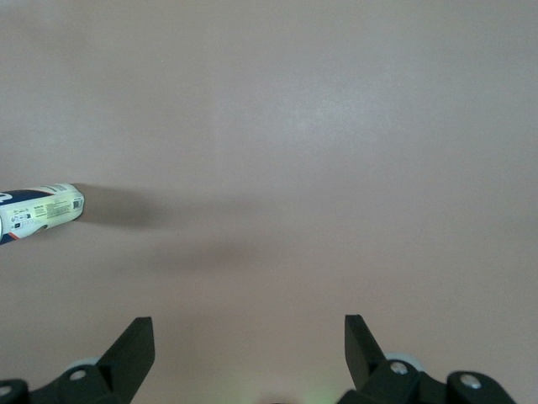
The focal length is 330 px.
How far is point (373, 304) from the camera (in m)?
0.667
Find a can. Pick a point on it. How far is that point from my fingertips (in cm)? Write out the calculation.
Where the fingertips would meet: pixel (249, 321), depth ≈ 16.4 cm
Can: pixel (30, 210), depth ≈ 48.3 cm
Ahead = object depth - fingertip depth = 48.3 - 16.4 = 31.9 cm
Right of the fingertips ≈ -35.0 cm
Down from the fingertips ≈ -4.9 cm
Straight-line distance = √(ahead² + right² + down²) = √(31.9² + (-35.0)² + (-4.9)²) = 47.6 cm
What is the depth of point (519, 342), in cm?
68.0
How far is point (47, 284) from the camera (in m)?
0.657
